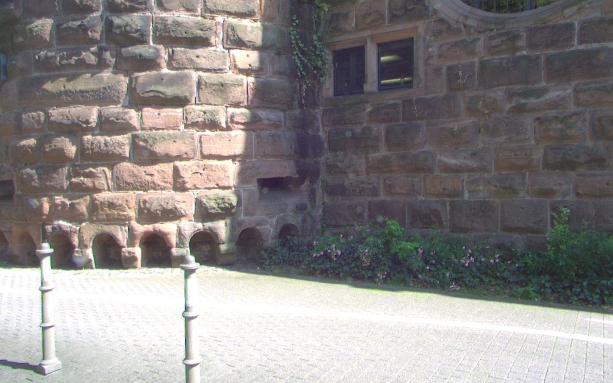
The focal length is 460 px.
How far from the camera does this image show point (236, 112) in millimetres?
7078

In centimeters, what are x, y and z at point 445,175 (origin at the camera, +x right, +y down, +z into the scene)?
(213, -23, 702)

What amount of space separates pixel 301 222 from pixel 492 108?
3.43m

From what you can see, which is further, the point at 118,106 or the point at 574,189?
the point at 118,106

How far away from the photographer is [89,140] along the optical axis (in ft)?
22.1

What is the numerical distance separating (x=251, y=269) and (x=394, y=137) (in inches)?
119

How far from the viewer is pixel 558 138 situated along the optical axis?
20.3 feet

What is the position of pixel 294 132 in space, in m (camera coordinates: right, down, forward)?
(-0.20, -0.95, 7.66)

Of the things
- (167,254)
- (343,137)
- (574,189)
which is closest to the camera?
(574,189)

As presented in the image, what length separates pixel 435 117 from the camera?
23.1ft

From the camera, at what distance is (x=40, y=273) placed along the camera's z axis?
6694mm

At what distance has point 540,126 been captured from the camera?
6285 millimetres

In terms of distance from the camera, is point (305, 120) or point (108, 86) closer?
point (108, 86)

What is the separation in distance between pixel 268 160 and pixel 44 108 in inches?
135

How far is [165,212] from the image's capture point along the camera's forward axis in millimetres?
6824

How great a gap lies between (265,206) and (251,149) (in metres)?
0.91

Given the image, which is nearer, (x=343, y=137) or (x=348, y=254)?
(x=348, y=254)

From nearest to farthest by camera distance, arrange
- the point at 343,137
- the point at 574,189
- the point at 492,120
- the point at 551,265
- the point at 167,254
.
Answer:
the point at 551,265, the point at 574,189, the point at 492,120, the point at 167,254, the point at 343,137

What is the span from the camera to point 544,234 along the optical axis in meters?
6.31

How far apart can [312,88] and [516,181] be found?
356cm

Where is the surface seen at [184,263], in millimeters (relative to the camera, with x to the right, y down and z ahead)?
(-1849, 1047, 6962)

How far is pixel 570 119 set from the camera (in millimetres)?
6101

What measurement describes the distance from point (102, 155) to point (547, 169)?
6.32 metres
